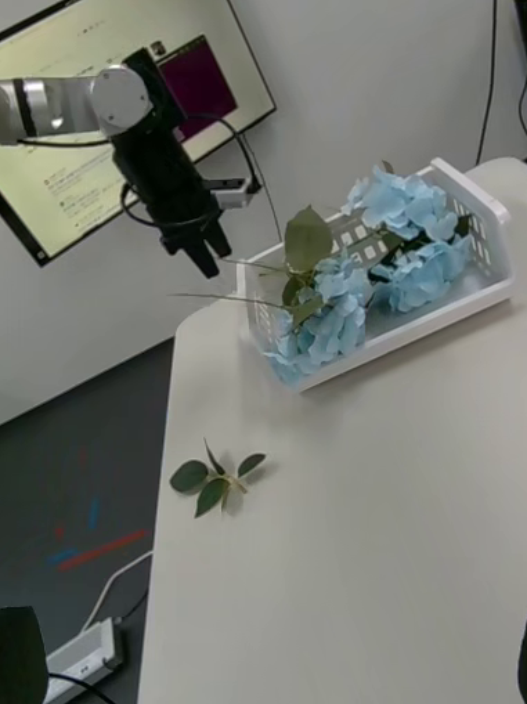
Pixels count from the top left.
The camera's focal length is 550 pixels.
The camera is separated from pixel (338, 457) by 25.1 in.
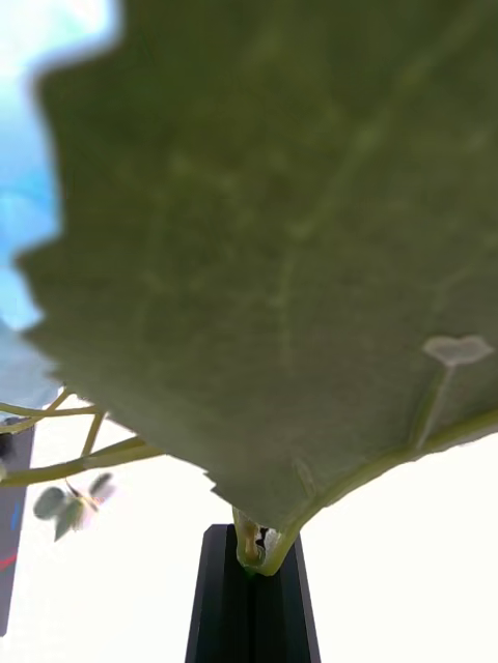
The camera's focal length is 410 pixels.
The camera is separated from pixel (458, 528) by 13.4 in.
